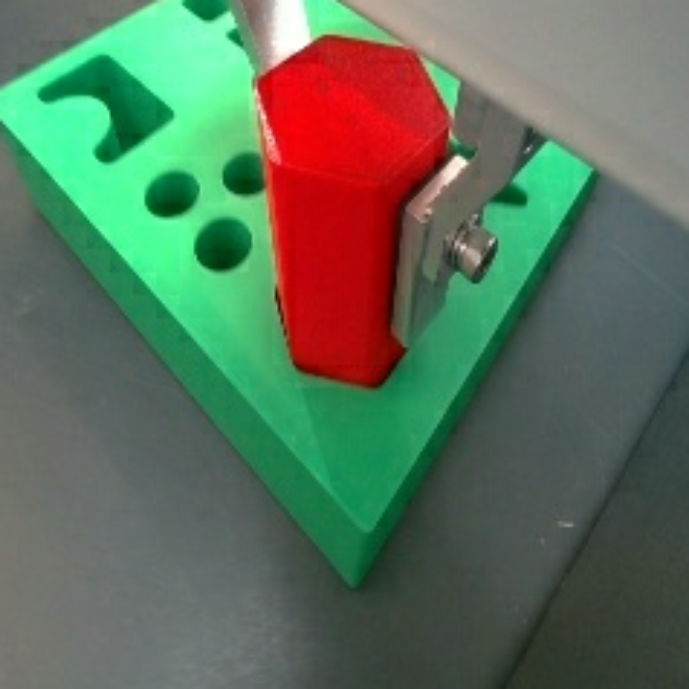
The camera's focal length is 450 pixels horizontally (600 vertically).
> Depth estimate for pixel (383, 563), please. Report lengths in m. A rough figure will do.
0.18 meters
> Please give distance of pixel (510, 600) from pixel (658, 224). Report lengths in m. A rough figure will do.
0.20 meters
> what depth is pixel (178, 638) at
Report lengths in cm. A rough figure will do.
16 centimeters
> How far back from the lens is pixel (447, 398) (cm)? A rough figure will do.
16 centimeters
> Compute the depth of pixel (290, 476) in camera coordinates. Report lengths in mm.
157 millimeters
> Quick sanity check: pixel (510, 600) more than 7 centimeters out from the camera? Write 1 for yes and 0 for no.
1
